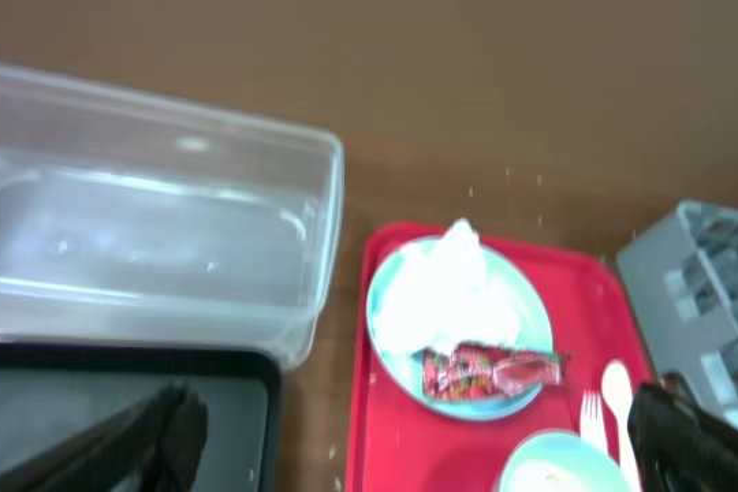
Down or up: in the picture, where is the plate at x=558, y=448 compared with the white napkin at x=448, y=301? Down
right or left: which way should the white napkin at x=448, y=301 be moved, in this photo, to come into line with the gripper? Left
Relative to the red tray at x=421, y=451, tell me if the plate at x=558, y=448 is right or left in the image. Right
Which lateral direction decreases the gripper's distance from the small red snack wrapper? Right
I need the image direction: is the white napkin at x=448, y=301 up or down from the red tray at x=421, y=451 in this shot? Up
